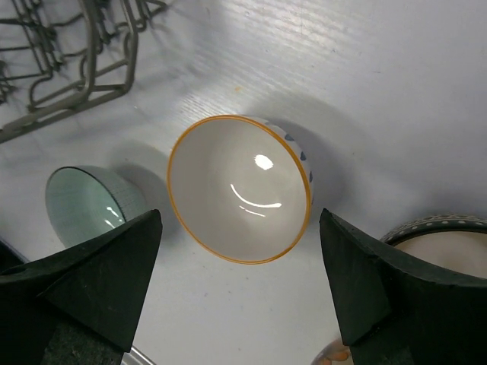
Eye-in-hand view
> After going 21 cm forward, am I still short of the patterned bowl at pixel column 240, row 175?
No.
